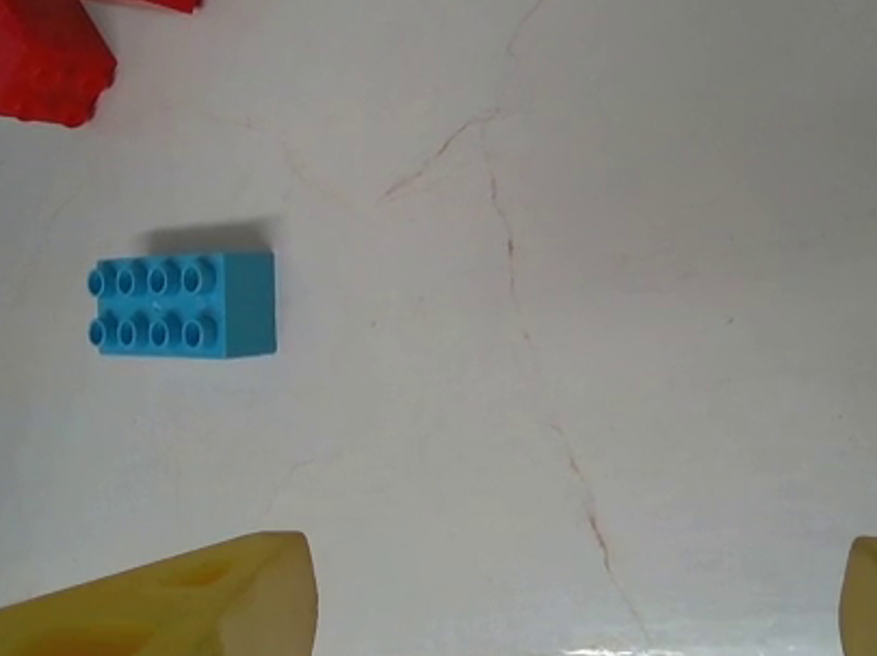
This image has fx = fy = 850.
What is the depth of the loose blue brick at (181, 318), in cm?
25.3
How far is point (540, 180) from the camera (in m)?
0.215
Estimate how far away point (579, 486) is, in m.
0.209
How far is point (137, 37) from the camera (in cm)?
29.8
